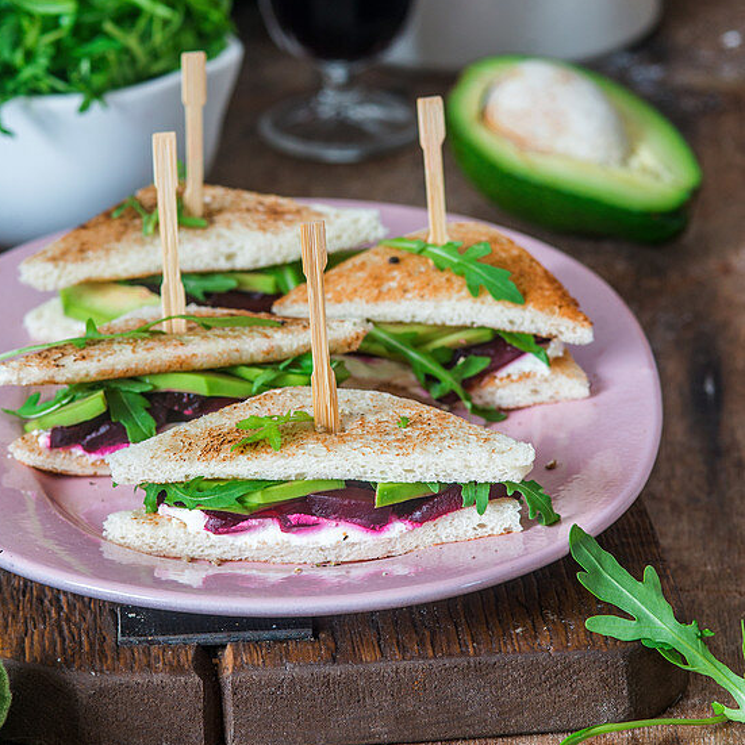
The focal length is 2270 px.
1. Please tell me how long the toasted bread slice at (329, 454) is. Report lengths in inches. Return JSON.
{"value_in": 5.2}
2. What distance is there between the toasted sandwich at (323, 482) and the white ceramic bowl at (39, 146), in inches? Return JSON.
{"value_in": 9.5}
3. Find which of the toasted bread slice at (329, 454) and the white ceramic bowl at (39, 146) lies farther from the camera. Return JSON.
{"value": "white ceramic bowl"}
